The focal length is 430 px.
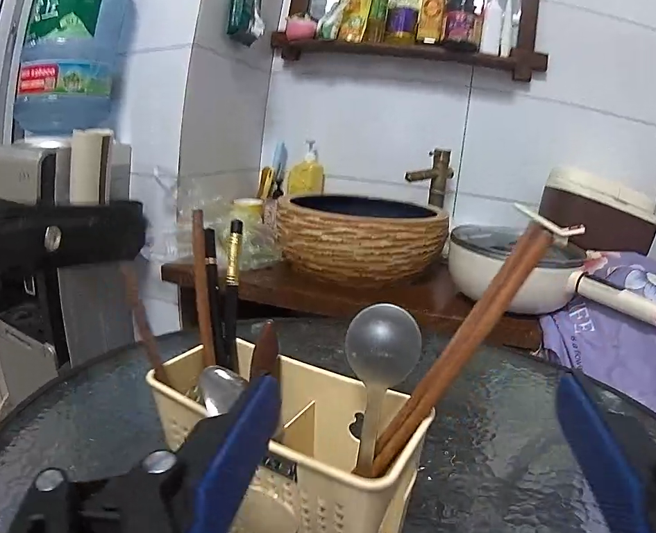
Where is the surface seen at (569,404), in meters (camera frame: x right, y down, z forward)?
(0.062, 0.038, 0.096)

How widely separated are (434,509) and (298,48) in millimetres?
1148

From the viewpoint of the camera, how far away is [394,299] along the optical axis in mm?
790

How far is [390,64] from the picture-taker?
108.1 centimetres

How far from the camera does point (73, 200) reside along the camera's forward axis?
74.7 centimetres

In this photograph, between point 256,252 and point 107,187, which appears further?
point 256,252

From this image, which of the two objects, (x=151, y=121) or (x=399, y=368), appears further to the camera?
(x=151, y=121)

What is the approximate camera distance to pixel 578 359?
626 millimetres

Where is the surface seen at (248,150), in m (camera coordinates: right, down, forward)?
(-0.236, -0.327, 1.185)

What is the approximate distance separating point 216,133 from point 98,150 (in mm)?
353

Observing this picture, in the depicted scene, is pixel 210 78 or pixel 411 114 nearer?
pixel 210 78

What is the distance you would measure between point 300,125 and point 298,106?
0.059 meters

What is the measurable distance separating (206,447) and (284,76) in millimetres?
1250

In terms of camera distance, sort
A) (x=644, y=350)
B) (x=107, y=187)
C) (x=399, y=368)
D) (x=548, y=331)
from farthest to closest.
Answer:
(x=107, y=187) → (x=548, y=331) → (x=644, y=350) → (x=399, y=368)

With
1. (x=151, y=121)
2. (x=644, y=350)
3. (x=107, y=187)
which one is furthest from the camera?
(x=151, y=121)

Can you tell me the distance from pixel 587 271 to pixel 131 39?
45.61 inches

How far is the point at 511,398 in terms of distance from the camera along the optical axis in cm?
47.9

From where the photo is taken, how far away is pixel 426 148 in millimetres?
1105

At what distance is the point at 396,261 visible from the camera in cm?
81.0

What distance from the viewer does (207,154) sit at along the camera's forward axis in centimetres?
100.1

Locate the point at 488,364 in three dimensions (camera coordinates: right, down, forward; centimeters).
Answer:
(22.4, 14.1, 56.7)

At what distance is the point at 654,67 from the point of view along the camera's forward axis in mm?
832

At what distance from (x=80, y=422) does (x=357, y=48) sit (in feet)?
3.399
